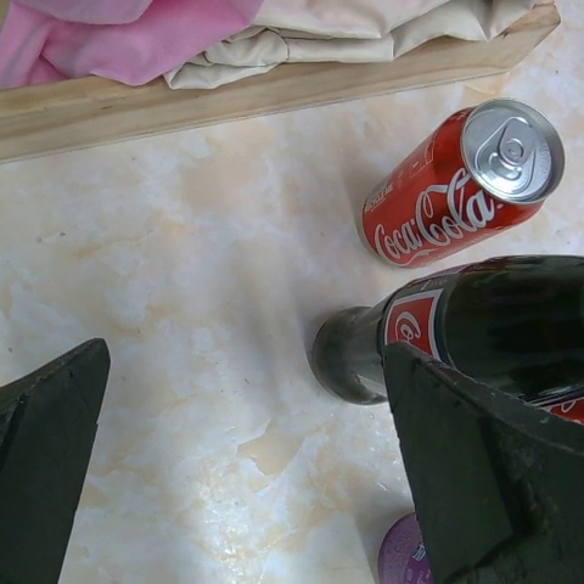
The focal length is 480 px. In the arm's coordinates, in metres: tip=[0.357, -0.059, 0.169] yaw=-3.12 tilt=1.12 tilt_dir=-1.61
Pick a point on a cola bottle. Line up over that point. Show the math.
Cola bottle: pixel (533, 325)
Going straight down, the gripper lands at: (219, 383)
Gap right in the picture ≈ 0.081 m
Gap up in the picture ≈ 0.006 m
Picture right, in the arm's axes = (cos(yaw), sin(yaw)) = (cos(-3.12), sin(-3.12)) = (-1.000, -0.022)
Picture up, in the arm's axes = (-sin(yaw), cos(yaw)) = (0.022, -1.000)
Move = gap right × picture right + gap up × picture up = 0.081 × (-1.000, -0.022) + 0.006 × (0.022, -1.000) = (-0.081, -0.008) m
Goal = tip + move = (0.357, -0.059) + (-0.081, -0.008) = (0.276, -0.067) m
Length of the move = √((-0.081)² + (-0.008)²) = 0.081 m
Lined up before moving (within 0.02 m)? 0.081 ≥ 0.02, so no
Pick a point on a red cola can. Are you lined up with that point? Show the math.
Red cola can: pixel (482, 175)
Going straight down, the gripper lands at: (219, 383)
Gap right in the picture ≈ 0.115 m
Gap up in the picture ≈ 0.088 m
Picture right, in the arm's axes = (cos(yaw), sin(yaw)) = (cos(-3.12), sin(-3.12)) = (-1.000, -0.022)
Picture up, in the arm's axes = (-sin(yaw), cos(yaw)) = (0.022, -1.000)
Move = gap right × picture right + gap up × picture up = 0.115 × (-1.000, -0.022) + 0.088 × (0.022, -1.000) = (-0.113, -0.091) m
Goal = tip + move = (0.357, -0.059) + (-0.113, -0.091) = (0.244, -0.150) m
Length of the move = √((-0.113)² + (-0.091)²) = 0.145 m
Lined up (within 0.02 m)? 0.145 ≥ 0.02, so no
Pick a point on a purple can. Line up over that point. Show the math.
Purple can: pixel (403, 565)
Going straight down, the gripper lands at: (219, 383)
Gap right in the picture ≈ 0.099 m
Gap up in the picture ≈ -0.099 m
Picture right, in the arm's axes = (cos(yaw), sin(yaw)) = (cos(-3.12), sin(-3.12)) = (-1.000, -0.022)
Picture up, in the arm's axes = (-sin(yaw), cos(yaw)) = (0.022, -1.000)
Move = gap right × picture right + gap up × picture up = 0.099 × (-1.000, -0.022) + (-0.099) × (0.022, -1.000) = (-0.101, 0.097) m
Goal = tip + move = (0.357, -0.059) + (-0.101, 0.097) = (0.256, 0.038) m
Length of the move = √((-0.101)² + 0.097²) = 0.140 m
Lined up before moving (within 0.02 m)? 0.140 ≥ 0.02, so no
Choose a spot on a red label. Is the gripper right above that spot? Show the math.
Red label: pixel (411, 313)
Going straight down, the gripper lands at: (219, 383)
Gap right in the picture ≈ 0.067 m
Gap up in the picture ≈ 0.019 m
Picture right, in the arm's axes = (cos(yaw), sin(yaw)) = (cos(-3.12), sin(-3.12)) = (-1.000, -0.022)
Picture up, in the arm's axes = (-sin(yaw), cos(yaw)) = (0.022, -1.000)
Move = gap right × picture right + gap up × picture up = 0.067 × (-1.000, -0.022) + 0.019 × (0.022, -1.000) = (-0.067, -0.020) m
Goal = tip + move = (0.357, -0.059) + (-0.067, -0.020) = (0.290, -0.079) m
Length of the move = √((-0.067)² + (-0.020)²) = 0.070 m
Lined up (within 0.02 m)? 0.070 ≥ 0.02, so no
